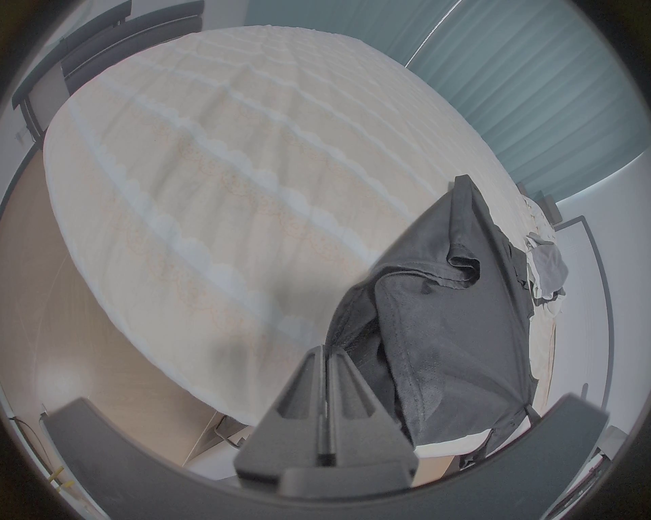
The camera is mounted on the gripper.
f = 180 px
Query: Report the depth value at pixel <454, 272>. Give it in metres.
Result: 0.162 metres
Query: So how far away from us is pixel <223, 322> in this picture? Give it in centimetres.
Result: 9.2 centimetres
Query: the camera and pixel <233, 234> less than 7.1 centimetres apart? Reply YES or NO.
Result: NO
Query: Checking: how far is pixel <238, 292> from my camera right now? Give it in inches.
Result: 3.9 inches
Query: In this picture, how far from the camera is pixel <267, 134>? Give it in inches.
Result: 5.4 inches
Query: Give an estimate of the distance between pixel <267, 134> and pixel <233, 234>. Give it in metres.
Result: 0.103 metres
